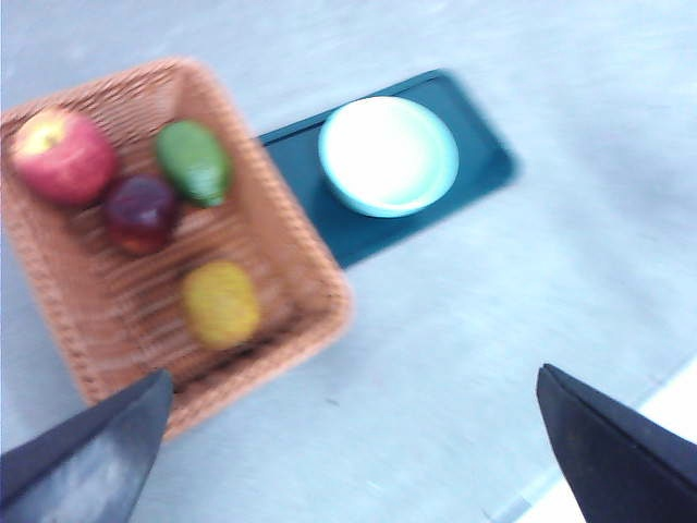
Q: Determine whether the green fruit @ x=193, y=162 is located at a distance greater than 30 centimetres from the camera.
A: yes
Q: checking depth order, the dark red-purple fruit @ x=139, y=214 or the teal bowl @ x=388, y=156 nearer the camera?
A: the dark red-purple fruit
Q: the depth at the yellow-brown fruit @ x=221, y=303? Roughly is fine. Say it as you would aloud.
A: thirty-seven centimetres
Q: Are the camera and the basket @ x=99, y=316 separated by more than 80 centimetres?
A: no
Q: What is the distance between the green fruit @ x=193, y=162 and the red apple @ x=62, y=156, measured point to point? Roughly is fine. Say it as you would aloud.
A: nine centimetres
